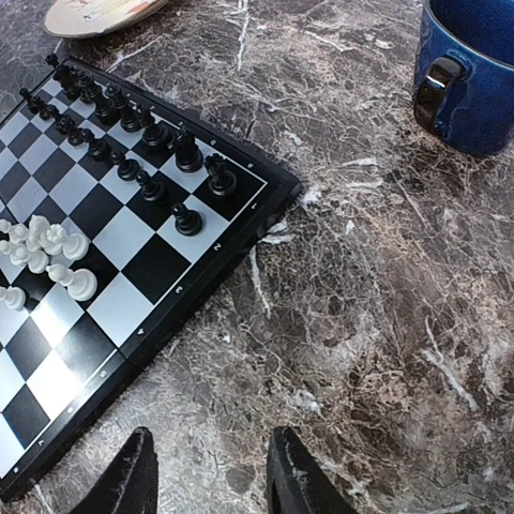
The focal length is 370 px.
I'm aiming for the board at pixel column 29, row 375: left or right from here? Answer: I'd say left.
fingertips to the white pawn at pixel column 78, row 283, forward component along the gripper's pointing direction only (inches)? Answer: Roughly 4.7 in ahead of the tips.
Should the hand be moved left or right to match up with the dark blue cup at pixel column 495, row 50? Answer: right
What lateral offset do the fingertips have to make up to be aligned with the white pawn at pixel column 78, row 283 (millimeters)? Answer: Probably 80 mm to the left.
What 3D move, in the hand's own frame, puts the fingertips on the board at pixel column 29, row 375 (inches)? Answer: Using the gripper's own axes, the move from the fingertips to the board at pixel column 29, row 375 is 4.6 in to the left, 2.7 in down and 3.6 in forward.
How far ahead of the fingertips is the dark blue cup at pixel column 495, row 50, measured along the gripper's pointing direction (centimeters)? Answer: Still 15.6 cm.
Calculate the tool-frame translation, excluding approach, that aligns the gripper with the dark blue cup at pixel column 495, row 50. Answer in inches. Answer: It's 7.7 in to the right and 5.6 in up.
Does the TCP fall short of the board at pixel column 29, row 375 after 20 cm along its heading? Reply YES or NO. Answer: NO
